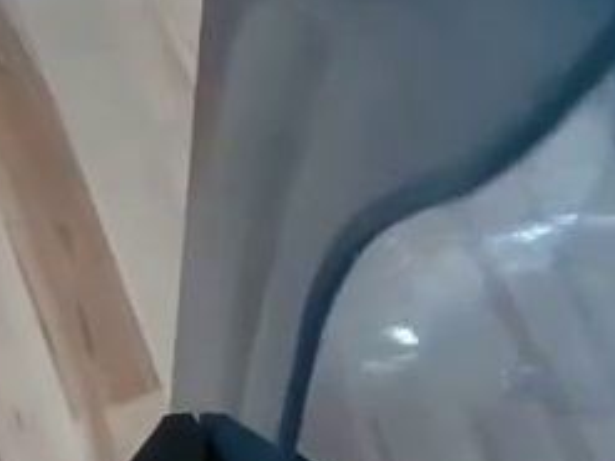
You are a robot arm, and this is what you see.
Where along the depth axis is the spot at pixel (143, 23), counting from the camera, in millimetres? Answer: Approximately 424 mm
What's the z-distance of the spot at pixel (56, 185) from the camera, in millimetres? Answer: Approximately 374 mm
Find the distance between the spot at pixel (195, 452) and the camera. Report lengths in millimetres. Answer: Approximately 89 mm
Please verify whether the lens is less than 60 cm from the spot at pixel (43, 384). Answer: Yes
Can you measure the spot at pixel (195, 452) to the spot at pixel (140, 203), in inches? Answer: Approximately 12.1 in
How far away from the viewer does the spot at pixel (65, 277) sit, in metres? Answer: Approximately 0.359 m
